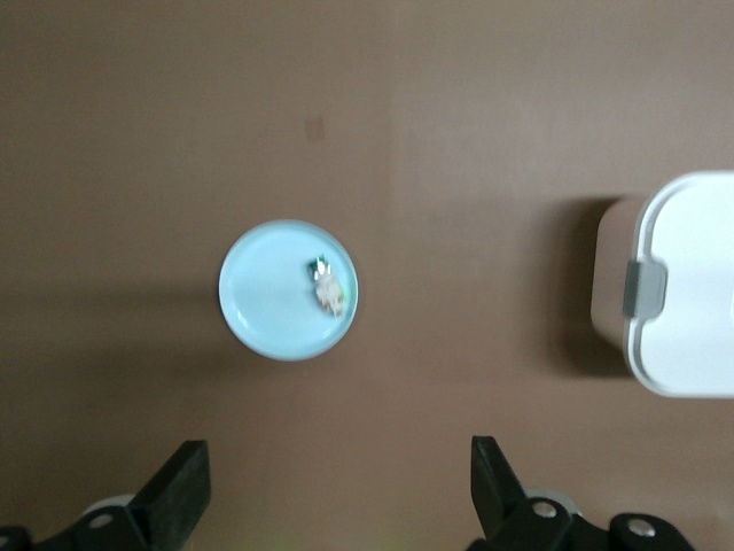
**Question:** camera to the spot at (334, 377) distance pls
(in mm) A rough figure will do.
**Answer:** ~628mm

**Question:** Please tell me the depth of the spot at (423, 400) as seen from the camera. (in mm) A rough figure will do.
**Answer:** ~637mm

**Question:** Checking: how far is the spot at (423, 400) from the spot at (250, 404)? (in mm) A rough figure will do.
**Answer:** ~248mm

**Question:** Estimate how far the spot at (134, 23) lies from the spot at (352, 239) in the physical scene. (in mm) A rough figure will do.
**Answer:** ~378mm

